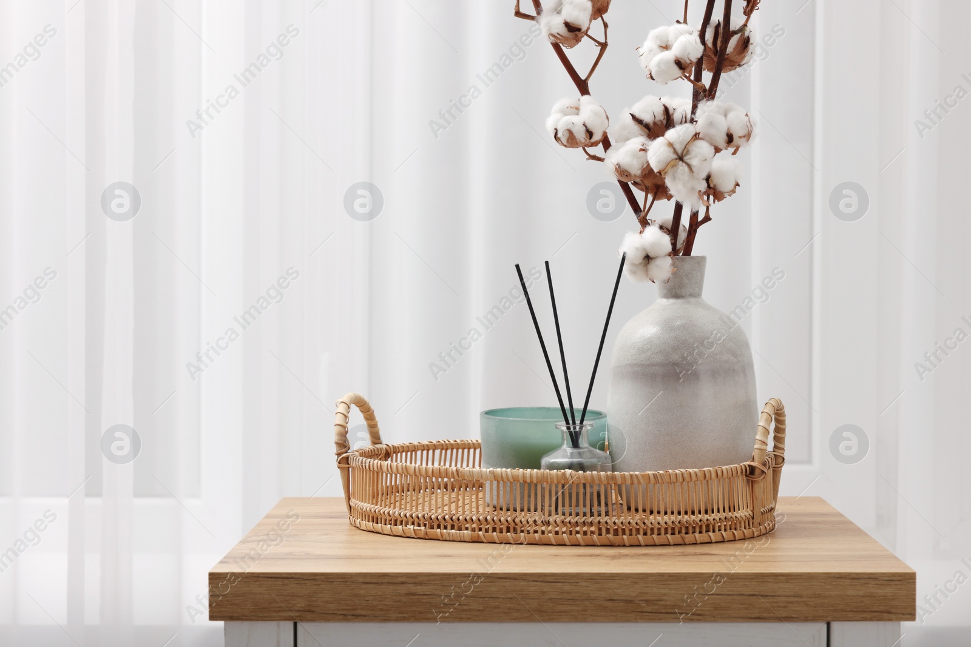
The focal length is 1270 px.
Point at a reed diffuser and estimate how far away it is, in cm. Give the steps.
Position in the image: (570, 426)
Edge pixels: (547, 261), (580, 504)
Size in pixels = √((580 − 547)² + (504 − 261)²) = 245 px
Actual size ≈ 21.3 cm
Distance = focal length × actual size ÷ size in pixels = 1270 × 21.3 ÷ 245 = 110.4 cm
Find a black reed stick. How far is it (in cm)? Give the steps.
Position in the image: (603, 338)
Edge pixels: (580, 423), (624, 252)
Size in pixels = √((624 − 580)² + (423 − 252)²) = 177 px
Actual size ≈ 15.9 cm
Distance = focal length × actual size ÷ size in pixels = 1270 × 15.9 ÷ 177 = 114.1 cm
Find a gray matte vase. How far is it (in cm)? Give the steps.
Position in the image: (681, 382)
Edge pixels: (677, 467), (689, 256)
Size in pixels = √((689 − 677)² + (467 − 256)²) = 211 px
Actual size ≈ 18.8 cm
Distance = focal length × actual size ÷ size in pixels = 1270 × 18.8 ÷ 211 = 113.2 cm
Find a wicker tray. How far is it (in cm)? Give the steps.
Position in the image: (551, 498)
Edge pixels: (346, 486), (773, 501)
Size in pixels = √((773 − 346)² + (501 − 486)²) = 427 px
Actual size ≈ 36.6 cm
Distance = focal length × actual size ÷ size in pixels = 1270 × 36.6 ÷ 427 = 108.9 cm
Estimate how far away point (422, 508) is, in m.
1.113
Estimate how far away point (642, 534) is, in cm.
106.6
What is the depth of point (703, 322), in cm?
112.4
